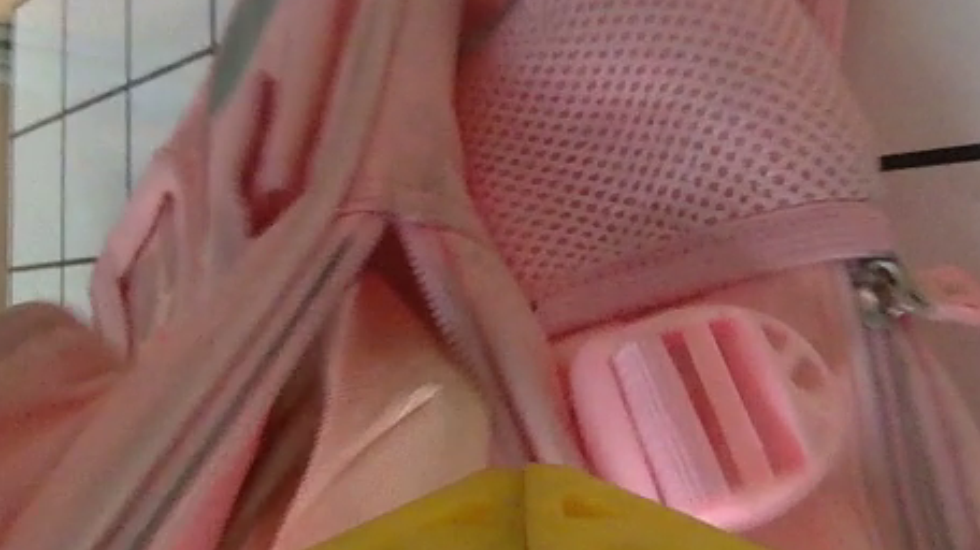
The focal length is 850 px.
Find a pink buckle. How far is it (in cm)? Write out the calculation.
Pixel: (710, 409)
Opposite edges: (576, 352), (834, 458)
Size in the image = √((834 − 576)² + (458 − 352)²) = 279 px
Actual size ≈ 4.9 cm
Depth = focal length × actual size / size in the image = 850 × 4.9 / 279 = 14.9 cm
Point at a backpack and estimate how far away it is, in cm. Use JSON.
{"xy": [514, 183], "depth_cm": 18.7}
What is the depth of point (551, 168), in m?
0.183
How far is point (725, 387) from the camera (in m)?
0.150
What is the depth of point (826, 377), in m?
0.152
